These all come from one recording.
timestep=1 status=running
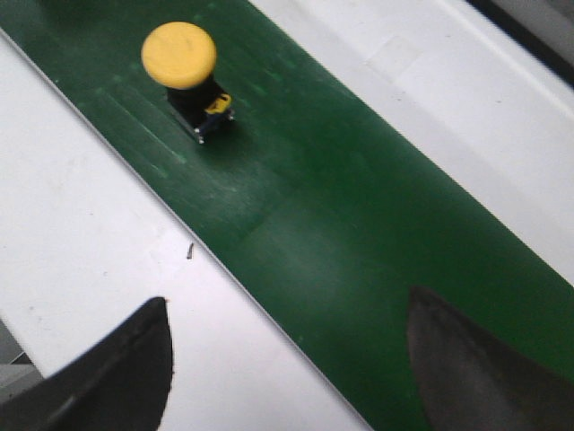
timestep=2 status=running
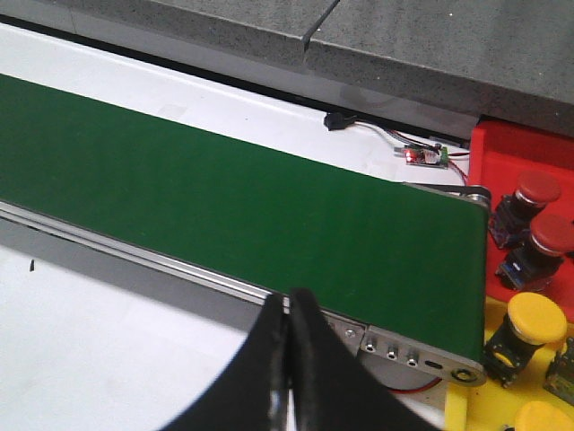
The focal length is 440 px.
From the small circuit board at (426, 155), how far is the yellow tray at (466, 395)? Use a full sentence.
The yellow tray at (466, 395) lies at a distance from the small circuit board at (426, 155) of about 29.0 cm.
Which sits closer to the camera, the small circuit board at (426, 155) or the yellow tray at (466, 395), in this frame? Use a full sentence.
Comparing how far the small circuit board at (426, 155) and the yellow tray at (466, 395) are from the camera, the nearer is the yellow tray.
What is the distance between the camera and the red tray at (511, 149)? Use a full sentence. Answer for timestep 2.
Seen from the camera, the red tray at (511, 149) lies at a depth of 52.6 cm.
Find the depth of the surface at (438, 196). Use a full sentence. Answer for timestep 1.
From where the picture was taken, the surface at (438, 196) is about 28.5 cm away.
